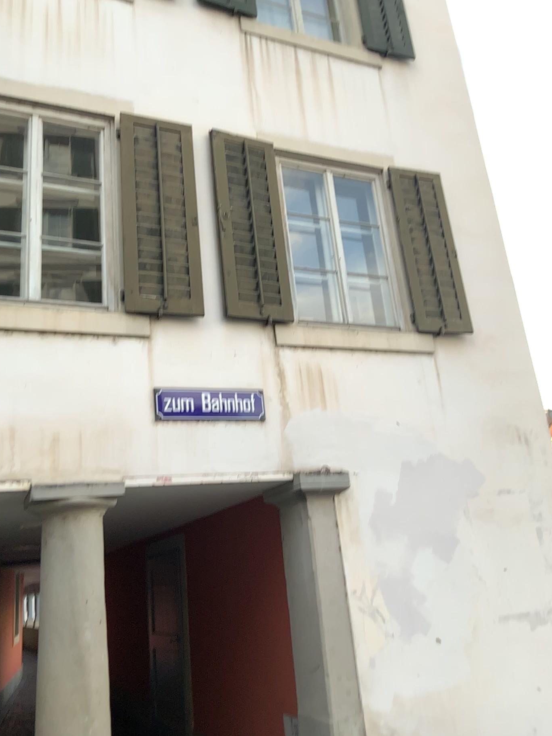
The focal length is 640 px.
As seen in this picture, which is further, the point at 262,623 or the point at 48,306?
the point at 262,623

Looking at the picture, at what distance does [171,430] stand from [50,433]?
72cm

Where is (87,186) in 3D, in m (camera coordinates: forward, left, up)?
(4.50, 1.32, 1.27)

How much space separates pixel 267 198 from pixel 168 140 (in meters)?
0.83

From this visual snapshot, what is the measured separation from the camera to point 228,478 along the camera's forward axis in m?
4.10

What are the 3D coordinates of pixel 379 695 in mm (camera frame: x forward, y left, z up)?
(4014, -647, -2046)

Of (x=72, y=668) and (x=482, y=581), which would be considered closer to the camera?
(x=72, y=668)

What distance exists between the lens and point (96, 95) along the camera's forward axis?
4.59 meters

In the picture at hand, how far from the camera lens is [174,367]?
4.16 m

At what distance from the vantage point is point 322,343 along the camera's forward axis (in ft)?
15.5

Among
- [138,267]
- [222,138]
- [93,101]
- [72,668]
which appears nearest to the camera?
[72,668]

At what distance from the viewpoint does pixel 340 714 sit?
3830 millimetres

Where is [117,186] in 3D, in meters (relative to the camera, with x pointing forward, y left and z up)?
(4.41, 1.09, 1.24)

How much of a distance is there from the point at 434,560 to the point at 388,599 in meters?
0.47

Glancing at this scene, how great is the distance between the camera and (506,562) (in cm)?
476

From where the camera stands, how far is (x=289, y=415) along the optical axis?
4401 mm

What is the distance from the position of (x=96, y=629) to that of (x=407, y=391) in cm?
273

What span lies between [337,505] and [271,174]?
256 centimetres

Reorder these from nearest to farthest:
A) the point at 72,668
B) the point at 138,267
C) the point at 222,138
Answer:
1. the point at 72,668
2. the point at 138,267
3. the point at 222,138

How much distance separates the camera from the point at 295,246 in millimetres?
5002

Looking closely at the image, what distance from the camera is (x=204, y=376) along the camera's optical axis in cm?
423

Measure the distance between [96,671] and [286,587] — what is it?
4.99 feet

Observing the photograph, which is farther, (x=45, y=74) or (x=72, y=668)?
(x=45, y=74)
